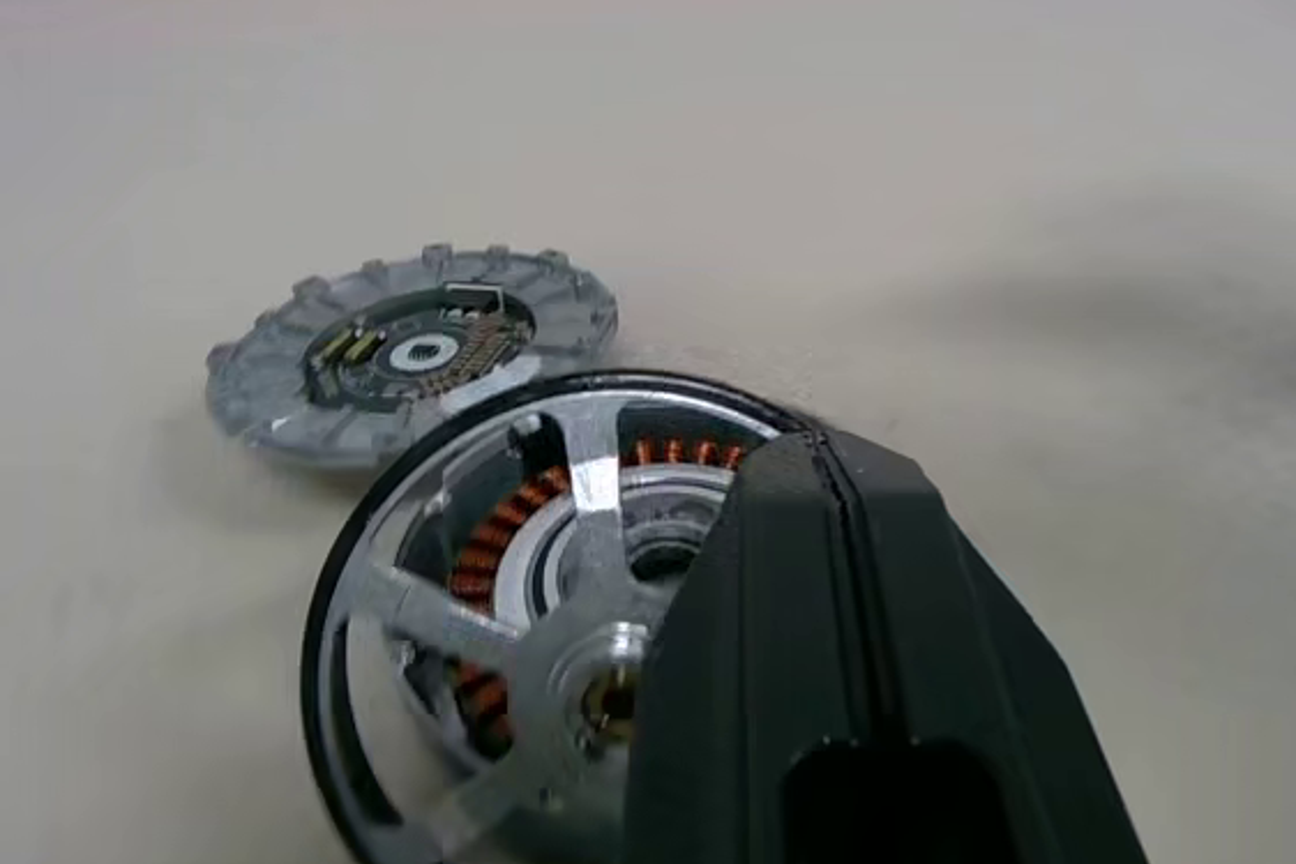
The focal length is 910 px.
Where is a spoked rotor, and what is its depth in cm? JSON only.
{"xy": [600, 694], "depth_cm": 11.3}
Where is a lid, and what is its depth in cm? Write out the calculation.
Pixel: (416, 349)
Endpoints: (223, 430), (568, 263)
Apparent size = sqrt((568 - 223)^2 + (430 - 263)^2) = 383 px
Real size ≈ 9.2 cm
Distance from the camera = focal length * real size / apparent size = 910 * 9.2 / 383 = 21.9 cm
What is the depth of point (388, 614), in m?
0.13
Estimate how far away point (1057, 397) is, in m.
0.24
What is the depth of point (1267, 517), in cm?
20.6
